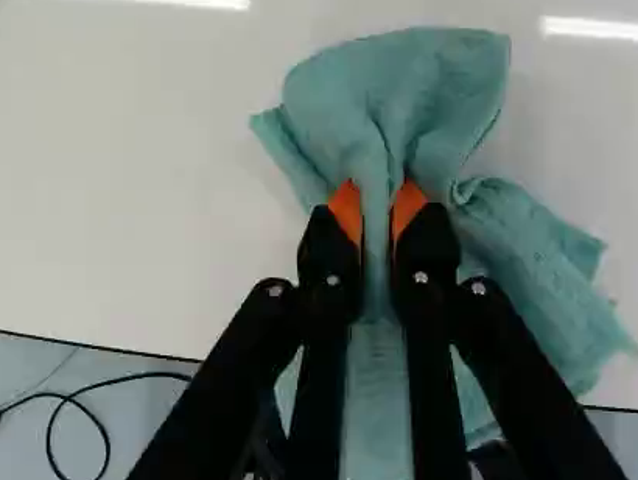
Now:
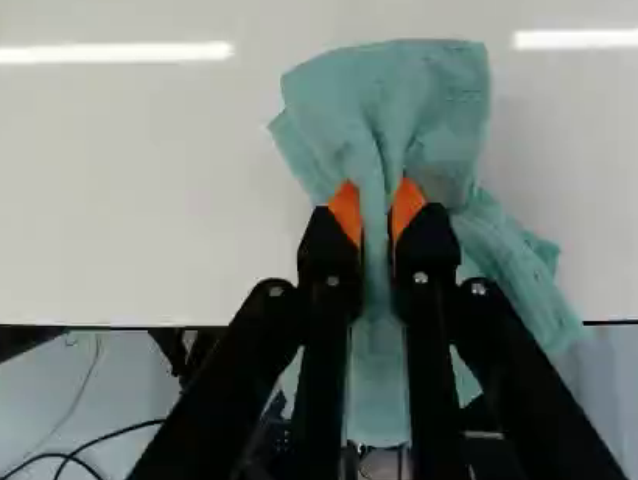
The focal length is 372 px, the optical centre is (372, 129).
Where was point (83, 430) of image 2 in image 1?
[81, 375]
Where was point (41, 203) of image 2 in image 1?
[68, 193]
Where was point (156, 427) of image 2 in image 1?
[155, 381]
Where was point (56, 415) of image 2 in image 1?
[56, 358]
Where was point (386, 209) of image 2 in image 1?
moved
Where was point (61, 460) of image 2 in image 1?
[59, 401]
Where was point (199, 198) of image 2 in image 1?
[260, 211]
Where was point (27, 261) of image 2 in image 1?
[50, 260]
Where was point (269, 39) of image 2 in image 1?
[356, 24]
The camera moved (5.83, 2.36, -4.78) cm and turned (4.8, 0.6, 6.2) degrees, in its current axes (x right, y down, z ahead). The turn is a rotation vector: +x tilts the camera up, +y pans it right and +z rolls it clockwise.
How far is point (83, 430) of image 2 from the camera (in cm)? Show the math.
In image 1: (81, 375)
Lens distortion: too large to triangulate
Depth by eye ≈ 95.7 cm
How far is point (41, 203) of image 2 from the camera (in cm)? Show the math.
In image 1: (68, 193)
Lens distortion: small
Corrected for the turn = (68, 193) rotated by (-4.8, -0.6, -6.2) degrees = (65, 260)
Disparity in y = 260 - 203 = 57 px
Pixels from centre = 260 - 129 = 131 px
Depth = (focal length × move down - pixels from centre × move ahead) / disparity = (372 × 2.36 - 131 × (-4.78)) / 57 = (877.92 - (-626.18)) / 57 = 1504.1 / 57 = 26.4 cm
